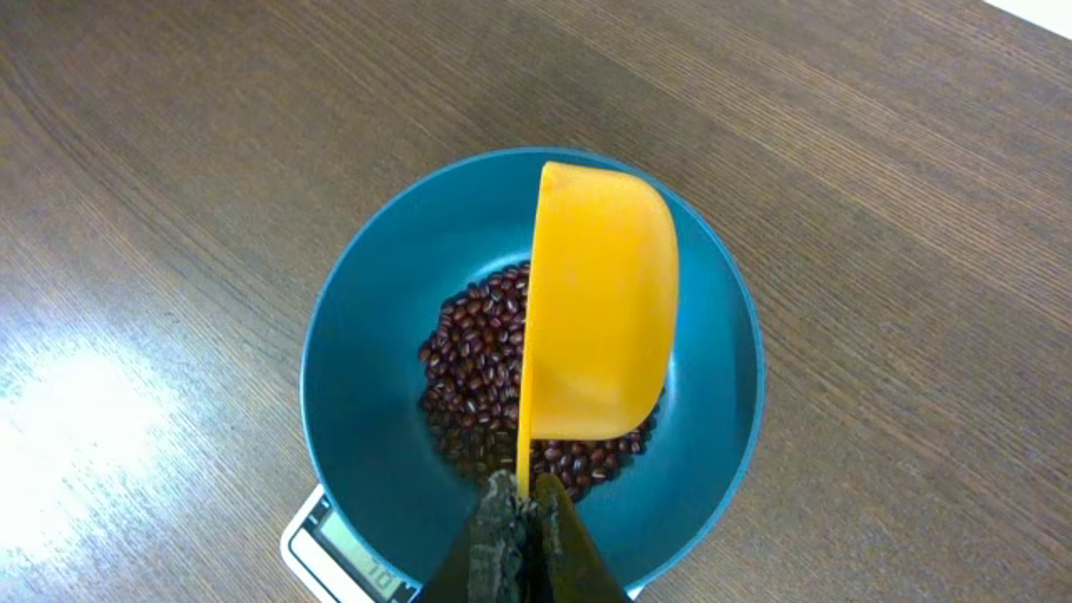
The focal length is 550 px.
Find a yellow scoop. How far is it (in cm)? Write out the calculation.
Location: (600, 315)
Edges: (589, 438), (614, 172)
Size in pixels = √((614 − 589)² + (438 − 172)²) = 267 px
Physical size ≈ 5.4 cm
Distance from the camera = focal length × physical size / size in pixels = 550 × 5.4 / 267 = 11.1 cm
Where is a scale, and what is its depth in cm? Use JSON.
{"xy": [329, 560], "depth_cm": 27.1}
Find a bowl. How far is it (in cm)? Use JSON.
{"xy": [448, 233], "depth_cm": 24.7}
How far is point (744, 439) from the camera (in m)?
0.178
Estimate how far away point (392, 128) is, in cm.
35.0
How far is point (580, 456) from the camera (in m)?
0.239
